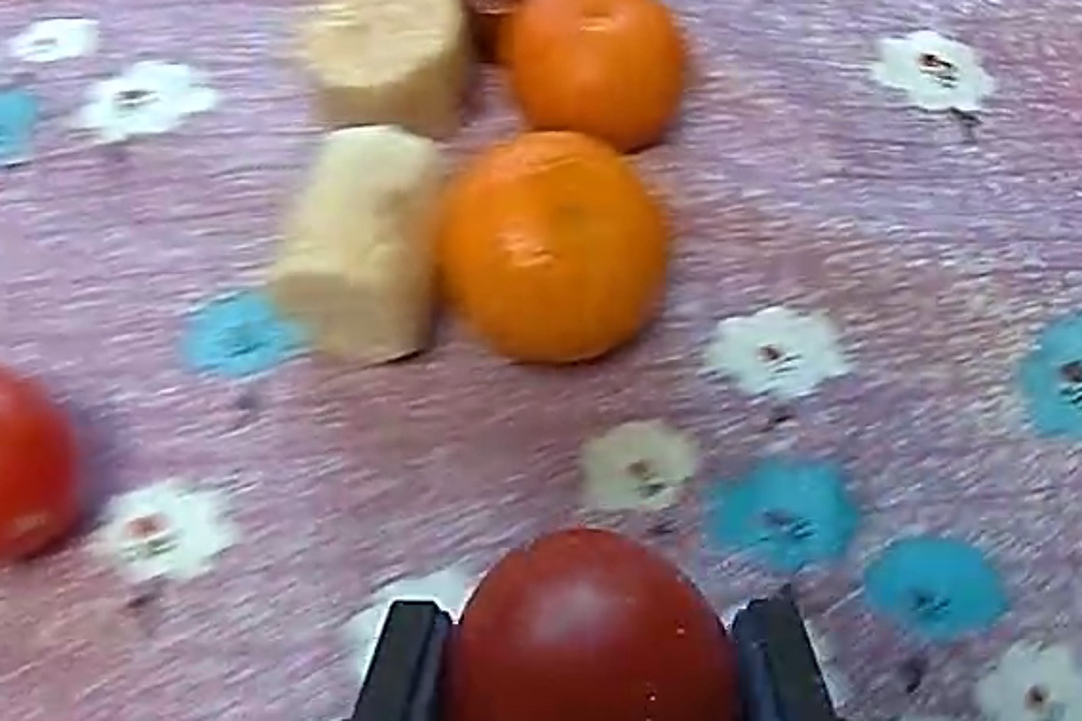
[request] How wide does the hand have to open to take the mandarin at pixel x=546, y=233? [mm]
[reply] About 35mm.
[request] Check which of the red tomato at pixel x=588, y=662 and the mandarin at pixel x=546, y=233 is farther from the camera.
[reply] The mandarin.
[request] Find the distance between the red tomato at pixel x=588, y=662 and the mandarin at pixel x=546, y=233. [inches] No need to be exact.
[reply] About 3in.
